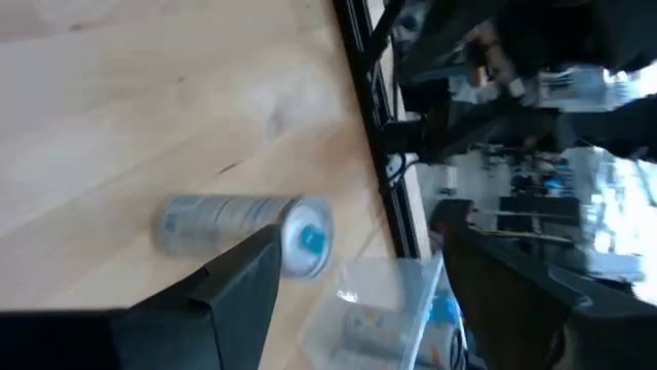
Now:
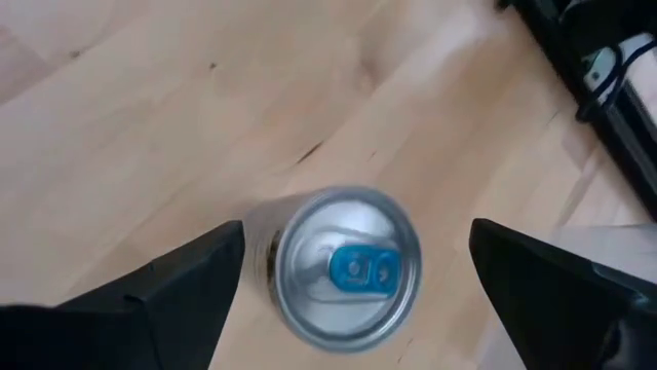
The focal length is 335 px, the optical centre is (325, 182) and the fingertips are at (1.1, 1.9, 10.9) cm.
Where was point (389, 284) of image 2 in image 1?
[319, 250]
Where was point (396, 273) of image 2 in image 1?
[321, 246]
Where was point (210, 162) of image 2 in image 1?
[160, 154]
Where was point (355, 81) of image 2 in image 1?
[268, 127]
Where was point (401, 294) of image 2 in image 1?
[321, 256]
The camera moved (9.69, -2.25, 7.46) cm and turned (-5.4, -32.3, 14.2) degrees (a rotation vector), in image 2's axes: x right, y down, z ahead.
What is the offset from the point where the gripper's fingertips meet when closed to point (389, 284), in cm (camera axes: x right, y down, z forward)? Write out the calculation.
Match in image 1: (319, 250)
Lens distortion: small
Without the rotation = (319, 250) rotated by (5.4, 32.3, -14.2) degrees = (542, 199)
Shift in x = 542 - 389 = 153 px
Pixels from centre = 542 - 325 = 217 px
Depth = (focal length · move right - pixels from centre · move ahead) / shift = (335 · 9.69 - 217 · 7.46) / 153 = (3246.15 - 1618.82) / 153 = 1627.33 / 153 = 10.6 cm
Right of the camera = (x - centre x) · depth / focal length = (389 - 325) · 10.6 / 335 = 2.0 cm
Down from the camera = (y - centre y) · depth / focal length = (284 - 182) · 10.6 / 335 = 3.2 cm
From the fingertips = (right, down, depth) - fingertips = (2.0, 3.2, 10.6) - (1.1, 1.9, 10.9) = (0.9, 1.3, -0.3) cm
Is that point where the fingertips would close? maybe
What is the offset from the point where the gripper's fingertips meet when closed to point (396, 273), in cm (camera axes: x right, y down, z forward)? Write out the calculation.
Match in image 1: (321, 246)
Lens distortion: small
Without the rotation = (321, 246) rotated by (5.4, 32.3, -14.2) degrees = (544, 194)
Shift in x = 544 - 396 = 148 px
Pixels from centre = 544 - 325 = 219 px
Depth = (focal length · move right - pixels from centre · move ahead) / shift = (335 · 9.69 - 219 · 7.46) / 148 = (3246.15 - 1633.74) / 148 = 1612.41 / 148 = 10.9 cm
Right of the camera = (x - centre x) · depth / focal length = (396 - 325) · 10.9 / 335 = 2.3 cm
Down from the camera = (y - centre y) · depth / focal length = (273 - 182) · 10.9 / 335 = 3.0 cm
From the fingertips = (right, down, depth) - fingertips = (2.3, 3.0, 10.9) - (1.1, 1.9, 10.9) = (1.2, 1.1, 0.0) cm
Is that point where the fingertips would close? maybe
